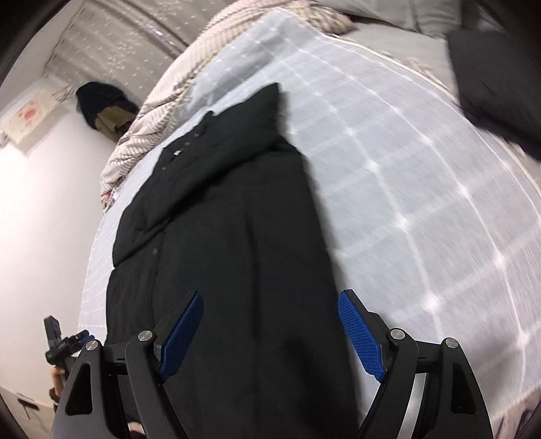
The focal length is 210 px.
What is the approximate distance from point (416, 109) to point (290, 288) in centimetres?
24.4

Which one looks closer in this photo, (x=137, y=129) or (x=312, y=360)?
(x=312, y=360)

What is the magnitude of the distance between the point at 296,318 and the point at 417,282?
9.7 cm

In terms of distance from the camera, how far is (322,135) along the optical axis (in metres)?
0.240

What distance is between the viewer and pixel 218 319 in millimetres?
189

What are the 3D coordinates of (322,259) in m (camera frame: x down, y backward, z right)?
(0.020, -0.170, 0.041)

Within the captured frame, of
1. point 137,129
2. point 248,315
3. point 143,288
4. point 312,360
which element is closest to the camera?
point 312,360

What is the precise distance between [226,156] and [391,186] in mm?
225

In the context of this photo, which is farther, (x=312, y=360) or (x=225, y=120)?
(x=225, y=120)

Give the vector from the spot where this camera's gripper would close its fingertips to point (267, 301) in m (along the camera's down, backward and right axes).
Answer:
(0.019, -0.042, -0.006)

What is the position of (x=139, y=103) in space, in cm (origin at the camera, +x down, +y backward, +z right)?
(-157.0, -173.9, -159.0)

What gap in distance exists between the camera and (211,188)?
11.86 inches

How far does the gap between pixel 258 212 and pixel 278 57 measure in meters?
0.598

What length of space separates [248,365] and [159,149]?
929 mm

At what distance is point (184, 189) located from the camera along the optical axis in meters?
0.321

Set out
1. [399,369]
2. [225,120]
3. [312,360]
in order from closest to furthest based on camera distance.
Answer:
1. [399,369]
2. [312,360]
3. [225,120]

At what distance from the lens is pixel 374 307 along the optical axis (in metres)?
0.138

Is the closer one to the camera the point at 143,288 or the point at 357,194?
the point at 357,194

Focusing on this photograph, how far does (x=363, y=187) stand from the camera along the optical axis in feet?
0.598

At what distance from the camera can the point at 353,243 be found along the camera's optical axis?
6.65 inches

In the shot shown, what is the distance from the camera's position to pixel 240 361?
159mm

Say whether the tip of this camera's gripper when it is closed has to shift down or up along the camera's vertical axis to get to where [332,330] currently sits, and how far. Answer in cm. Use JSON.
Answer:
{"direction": "down", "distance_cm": 3.5}

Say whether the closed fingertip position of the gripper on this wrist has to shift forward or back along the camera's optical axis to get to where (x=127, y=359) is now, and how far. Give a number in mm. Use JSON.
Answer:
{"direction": "back", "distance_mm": 78}

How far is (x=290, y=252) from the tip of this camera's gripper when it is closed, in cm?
5.7

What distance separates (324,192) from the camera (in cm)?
20.5

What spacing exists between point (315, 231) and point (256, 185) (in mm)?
97

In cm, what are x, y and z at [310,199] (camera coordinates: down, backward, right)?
(-3.5, -20.1, 3.7)
